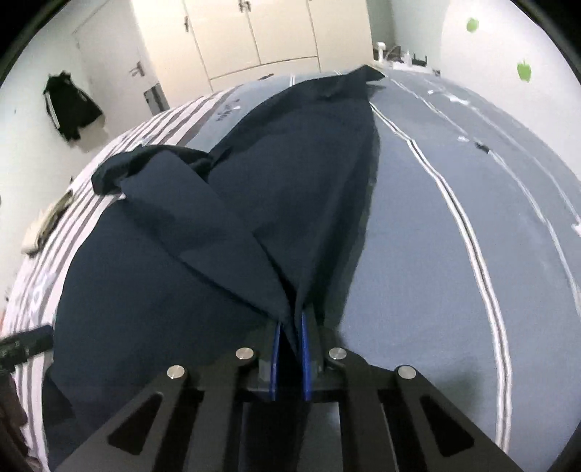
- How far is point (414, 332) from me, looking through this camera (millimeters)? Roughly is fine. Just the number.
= 119
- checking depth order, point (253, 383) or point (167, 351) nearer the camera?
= point (253, 383)
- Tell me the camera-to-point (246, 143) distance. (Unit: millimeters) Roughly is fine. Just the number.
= 286
